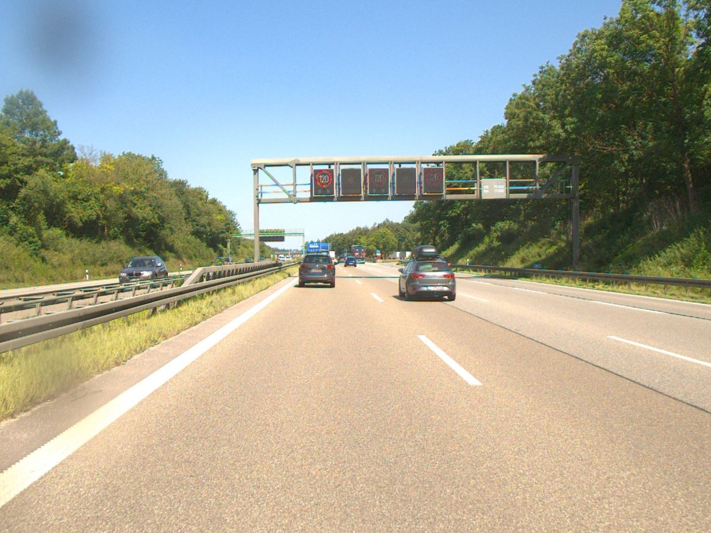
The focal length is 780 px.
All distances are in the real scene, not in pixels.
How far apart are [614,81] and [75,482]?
191 ft

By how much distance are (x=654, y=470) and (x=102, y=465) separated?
3.96 meters

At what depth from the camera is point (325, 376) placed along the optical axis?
32.8ft

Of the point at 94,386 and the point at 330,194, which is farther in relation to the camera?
the point at 330,194

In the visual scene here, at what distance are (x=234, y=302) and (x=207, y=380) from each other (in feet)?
47.2

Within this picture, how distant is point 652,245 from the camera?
47340mm

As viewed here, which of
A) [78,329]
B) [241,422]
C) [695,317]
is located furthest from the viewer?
[695,317]

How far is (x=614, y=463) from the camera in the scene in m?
5.81

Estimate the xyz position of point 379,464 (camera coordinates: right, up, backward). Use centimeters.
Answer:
(18, -140, -581)

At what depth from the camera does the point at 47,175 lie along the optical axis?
2987 inches

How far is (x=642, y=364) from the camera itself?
1111cm

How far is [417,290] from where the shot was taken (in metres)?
25.5

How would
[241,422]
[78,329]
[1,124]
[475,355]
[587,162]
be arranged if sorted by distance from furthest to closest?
[1,124] → [587,162] → [475,355] → [78,329] → [241,422]

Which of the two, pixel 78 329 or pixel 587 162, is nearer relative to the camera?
pixel 78 329

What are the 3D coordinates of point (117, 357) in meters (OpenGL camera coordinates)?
(-3.31, -1.20, -10.81)

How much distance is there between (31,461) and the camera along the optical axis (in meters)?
5.76

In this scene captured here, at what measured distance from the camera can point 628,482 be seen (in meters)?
5.35

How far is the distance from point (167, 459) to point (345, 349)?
23.9ft

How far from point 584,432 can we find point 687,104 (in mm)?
45610

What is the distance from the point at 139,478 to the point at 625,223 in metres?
54.8

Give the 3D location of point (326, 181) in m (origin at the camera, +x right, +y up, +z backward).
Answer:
(-2.00, 5.63, -53.94)

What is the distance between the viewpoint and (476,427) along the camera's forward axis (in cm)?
703

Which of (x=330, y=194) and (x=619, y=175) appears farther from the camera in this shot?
(x=619, y=175)
